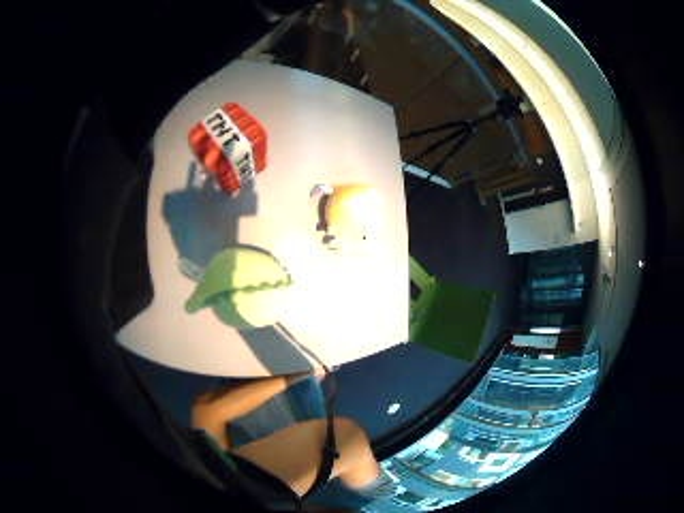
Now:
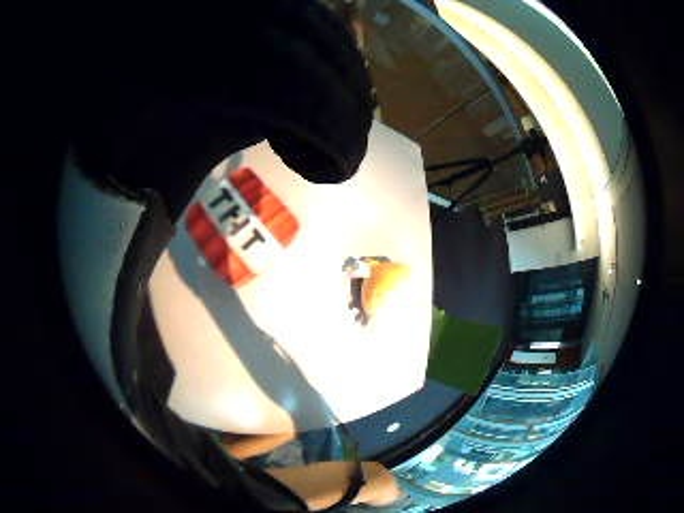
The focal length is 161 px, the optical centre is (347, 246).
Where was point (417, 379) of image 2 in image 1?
[394, 331]
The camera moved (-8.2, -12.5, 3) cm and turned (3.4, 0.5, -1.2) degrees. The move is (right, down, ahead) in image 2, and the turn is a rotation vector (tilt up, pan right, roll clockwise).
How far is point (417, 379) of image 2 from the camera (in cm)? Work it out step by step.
Same point in image 1: (394, 331)
Lens distortion: too large to triangulate
Depth by eye: about 34.8 cm
